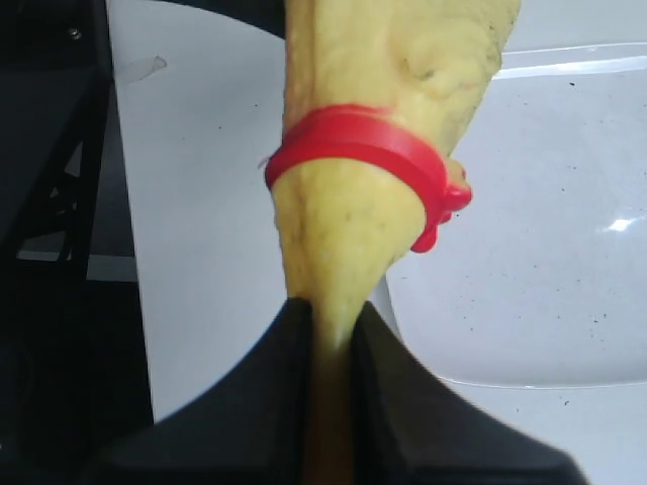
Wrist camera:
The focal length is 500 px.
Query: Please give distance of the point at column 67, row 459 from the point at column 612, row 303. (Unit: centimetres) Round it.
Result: 35 cm
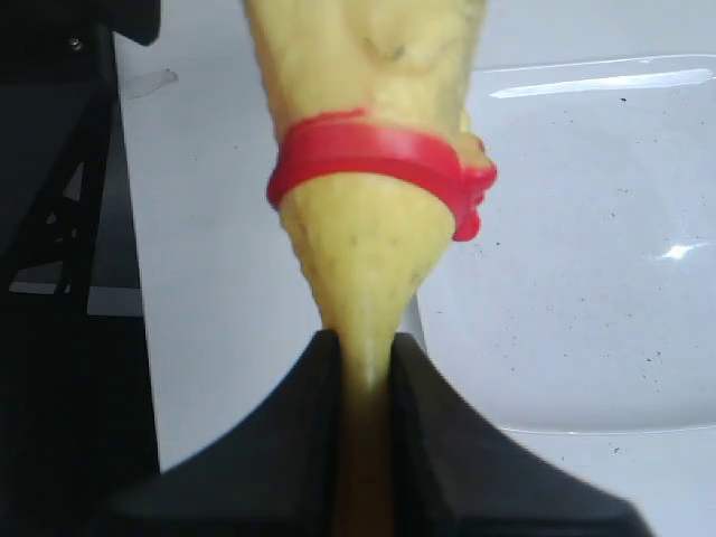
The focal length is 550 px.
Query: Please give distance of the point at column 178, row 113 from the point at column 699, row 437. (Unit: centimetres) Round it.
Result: 36 cm
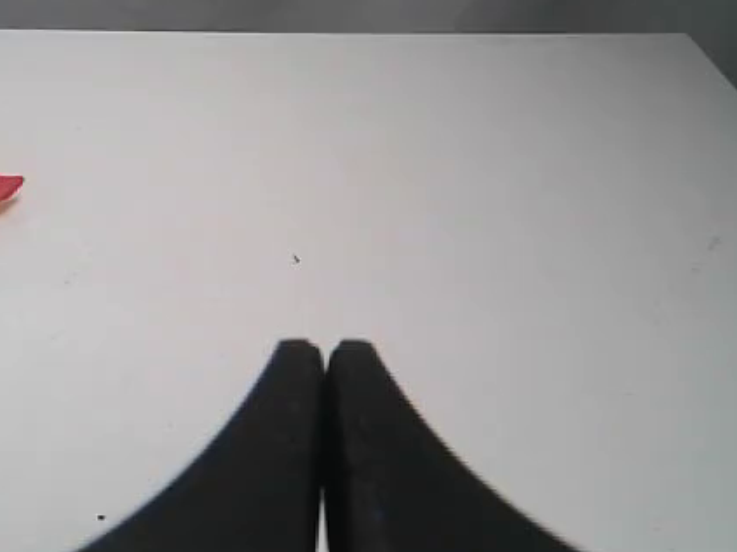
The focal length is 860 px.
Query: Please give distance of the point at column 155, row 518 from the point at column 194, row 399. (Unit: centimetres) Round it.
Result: 29 cm
